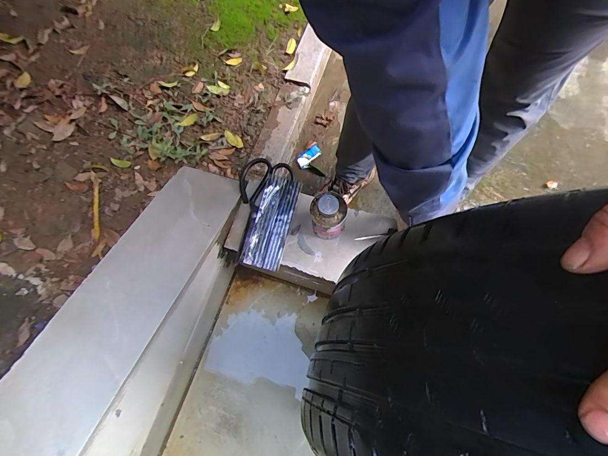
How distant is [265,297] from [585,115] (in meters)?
1.242

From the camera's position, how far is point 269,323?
2.299 ft

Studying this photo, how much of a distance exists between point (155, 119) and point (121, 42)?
360 mm

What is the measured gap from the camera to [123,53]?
1.094 meters

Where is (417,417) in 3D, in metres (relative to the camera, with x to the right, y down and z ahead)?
(0.066, 0.109, 0.189)

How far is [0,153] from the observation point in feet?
2.757

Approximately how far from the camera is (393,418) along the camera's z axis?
203 millimetres

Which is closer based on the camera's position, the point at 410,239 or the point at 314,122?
the point at 410,239

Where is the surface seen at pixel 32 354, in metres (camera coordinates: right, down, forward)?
(-0.361, 0.169, 0.434)

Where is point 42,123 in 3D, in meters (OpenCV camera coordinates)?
(-0.734, -0.294, 0.916)

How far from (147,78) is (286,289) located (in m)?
0.865

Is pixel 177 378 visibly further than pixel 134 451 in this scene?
Yes

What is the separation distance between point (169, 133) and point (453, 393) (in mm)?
1027

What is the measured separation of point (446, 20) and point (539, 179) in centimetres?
100.6

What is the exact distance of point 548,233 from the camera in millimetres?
196

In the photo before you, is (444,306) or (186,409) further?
(186,409)

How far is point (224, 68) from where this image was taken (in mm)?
1117

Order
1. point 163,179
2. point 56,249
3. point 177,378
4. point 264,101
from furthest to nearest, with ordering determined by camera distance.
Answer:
1. point 264,101
2. point 163,179
3. point 56,249
4. point 177,378

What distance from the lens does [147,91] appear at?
1.055 metres

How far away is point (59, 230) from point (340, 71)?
1046 mm

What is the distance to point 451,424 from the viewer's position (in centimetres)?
17.3

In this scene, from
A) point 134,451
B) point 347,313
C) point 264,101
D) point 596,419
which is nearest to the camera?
point 596,419

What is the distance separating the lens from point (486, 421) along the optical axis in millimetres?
162
